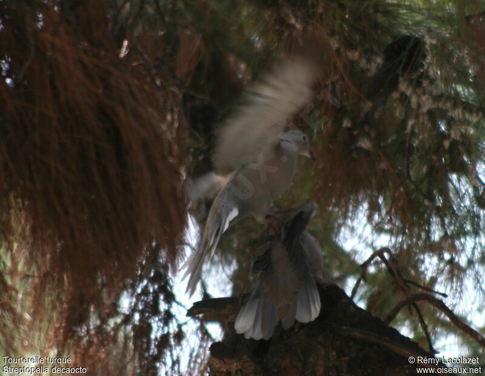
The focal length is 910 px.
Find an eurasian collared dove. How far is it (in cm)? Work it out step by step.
Position in the image: (257, 154)
Opposite edges: (191, 294), (301, 59)
Span in the image = sqrt((301 - 191)^2 + (294 - 59)^2) = 259 px
Physical span ≈ 34.0 cm
Depth = focal length * physical span / span in the image = 910 * 34.0 / 259 = 119.5 cm
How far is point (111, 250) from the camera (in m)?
1.018
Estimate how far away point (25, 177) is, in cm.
98.0
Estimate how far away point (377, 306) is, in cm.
138.8
